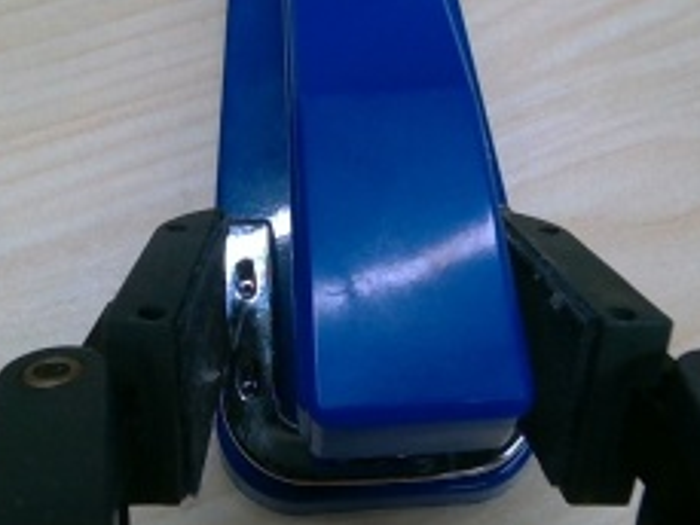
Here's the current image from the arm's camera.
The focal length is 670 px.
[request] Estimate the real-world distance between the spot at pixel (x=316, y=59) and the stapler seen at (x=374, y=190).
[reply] 0.022 m.
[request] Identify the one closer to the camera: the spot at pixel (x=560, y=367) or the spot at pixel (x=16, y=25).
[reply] The spot at pixel (x=560, y=367).
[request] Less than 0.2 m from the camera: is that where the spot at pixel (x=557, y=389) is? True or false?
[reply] True.
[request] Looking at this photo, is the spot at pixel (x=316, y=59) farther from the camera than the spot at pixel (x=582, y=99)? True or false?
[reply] False.
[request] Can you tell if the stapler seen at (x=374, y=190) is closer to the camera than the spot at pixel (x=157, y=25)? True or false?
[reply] True.
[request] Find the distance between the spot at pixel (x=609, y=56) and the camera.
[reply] 0.155 m.
